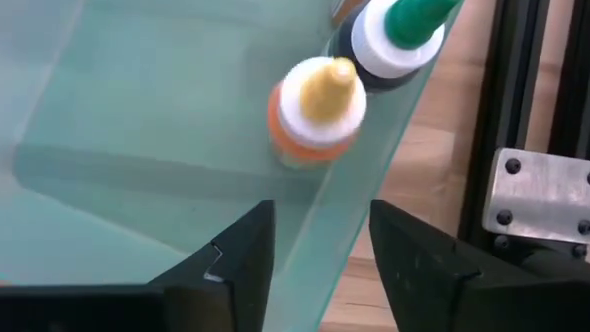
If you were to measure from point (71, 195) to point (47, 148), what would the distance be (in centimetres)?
3.0

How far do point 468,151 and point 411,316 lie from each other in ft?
0.534

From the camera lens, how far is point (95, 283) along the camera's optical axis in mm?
192

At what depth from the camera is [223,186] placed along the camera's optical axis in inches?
7.73

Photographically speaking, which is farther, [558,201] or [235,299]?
[558,201]

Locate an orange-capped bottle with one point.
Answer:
(316, 111)

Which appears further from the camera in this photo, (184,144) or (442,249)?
(184,144)

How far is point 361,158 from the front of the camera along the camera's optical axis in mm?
204

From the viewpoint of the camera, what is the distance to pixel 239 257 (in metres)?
0.067

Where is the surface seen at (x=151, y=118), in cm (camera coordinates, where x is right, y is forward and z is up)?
(-8.3, 18.9, 2.8)

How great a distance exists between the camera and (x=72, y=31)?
18.2 centimetres

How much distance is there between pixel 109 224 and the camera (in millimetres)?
191

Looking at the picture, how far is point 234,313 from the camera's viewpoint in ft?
0.193

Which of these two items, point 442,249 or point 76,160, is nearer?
point 442,249

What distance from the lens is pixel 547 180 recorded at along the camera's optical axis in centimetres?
19.1

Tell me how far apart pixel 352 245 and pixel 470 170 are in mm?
92

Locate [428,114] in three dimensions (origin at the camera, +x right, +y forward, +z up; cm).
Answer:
(8.5, 20.7, 3.3)
